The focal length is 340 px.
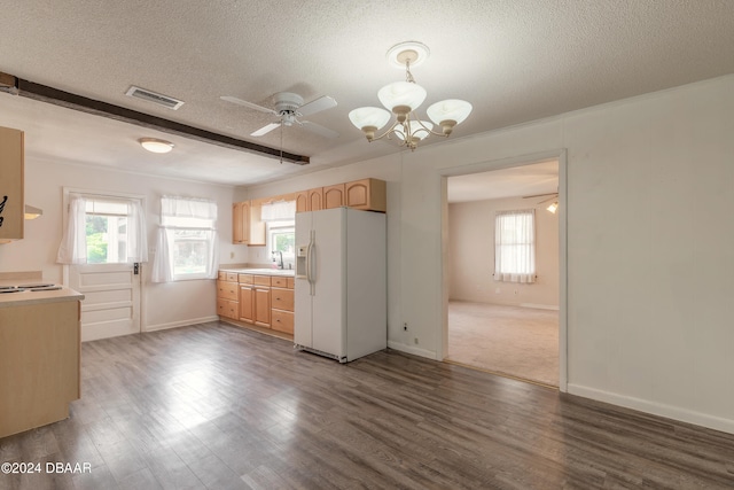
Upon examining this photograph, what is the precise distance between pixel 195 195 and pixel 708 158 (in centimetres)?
662

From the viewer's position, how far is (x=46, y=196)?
4668 mm

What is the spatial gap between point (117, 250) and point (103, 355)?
1746mm

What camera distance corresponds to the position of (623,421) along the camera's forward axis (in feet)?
8.47

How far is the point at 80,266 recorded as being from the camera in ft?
16.1

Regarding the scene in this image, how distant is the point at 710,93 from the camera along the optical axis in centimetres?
251

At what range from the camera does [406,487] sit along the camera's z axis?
1.87 meters

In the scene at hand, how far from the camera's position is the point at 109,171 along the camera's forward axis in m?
5.17

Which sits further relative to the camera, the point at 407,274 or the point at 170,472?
the point at 407,274

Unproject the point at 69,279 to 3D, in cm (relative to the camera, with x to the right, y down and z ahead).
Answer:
(-418, 48, 481)

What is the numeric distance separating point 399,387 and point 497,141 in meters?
2.65

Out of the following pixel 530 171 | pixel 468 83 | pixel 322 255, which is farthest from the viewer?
pixel 530 171

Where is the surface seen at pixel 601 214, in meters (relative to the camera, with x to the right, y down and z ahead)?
(2.02, -0.27, 2.96)

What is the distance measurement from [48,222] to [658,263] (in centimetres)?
696

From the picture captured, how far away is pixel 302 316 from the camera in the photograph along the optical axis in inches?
173

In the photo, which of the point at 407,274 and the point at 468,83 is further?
the point at 407,274

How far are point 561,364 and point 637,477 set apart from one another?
48.9 inches

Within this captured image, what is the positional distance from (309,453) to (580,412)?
2131 millimetres

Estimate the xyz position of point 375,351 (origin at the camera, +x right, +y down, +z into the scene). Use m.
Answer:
(0.11, 1.33, 4.29)

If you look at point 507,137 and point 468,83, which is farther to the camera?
point 507,137

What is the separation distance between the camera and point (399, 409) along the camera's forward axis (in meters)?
2.78

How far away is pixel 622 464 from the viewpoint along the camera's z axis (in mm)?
2076

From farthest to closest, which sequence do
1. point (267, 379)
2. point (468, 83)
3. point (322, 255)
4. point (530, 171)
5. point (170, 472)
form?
point (530, 171) > point (322, 255) > point (267, 379) > point (468, 83) > point (170, 472)
